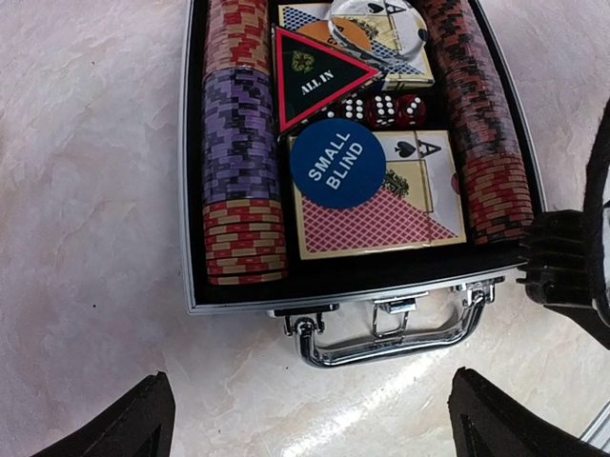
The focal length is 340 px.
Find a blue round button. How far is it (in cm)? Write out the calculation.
Pixel: (337, 157)
Edges: (291, 164), (385, 164)
Size in pixels = 385 - 291 = 94 px
Real size: about 4.8 cm
Depth = focal length * real size / size in pixels = 340 * 4.8 / 94 = 17.4 cm
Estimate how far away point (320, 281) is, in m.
0.157
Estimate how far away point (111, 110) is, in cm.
19.7
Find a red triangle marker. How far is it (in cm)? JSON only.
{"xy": [315, 73], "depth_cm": 16.2}
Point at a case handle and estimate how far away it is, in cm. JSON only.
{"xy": [388, 345], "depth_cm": 17.8}
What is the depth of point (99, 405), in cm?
17.1
